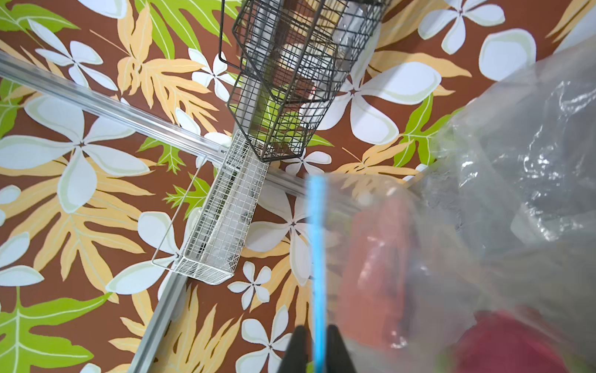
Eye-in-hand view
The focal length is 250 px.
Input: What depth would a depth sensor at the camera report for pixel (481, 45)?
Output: Roughly 341mm.
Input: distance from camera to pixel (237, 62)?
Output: Roughly 453mm.
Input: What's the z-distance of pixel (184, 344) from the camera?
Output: Roughly 484mm.
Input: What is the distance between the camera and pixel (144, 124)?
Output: Roughly 623mm.
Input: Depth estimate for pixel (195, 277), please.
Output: Roughly 506mm.
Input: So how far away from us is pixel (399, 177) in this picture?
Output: Roughly 604mm.
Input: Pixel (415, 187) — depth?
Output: Roughly 528mm.
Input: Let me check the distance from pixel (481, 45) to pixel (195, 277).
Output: Roughly 606mm.
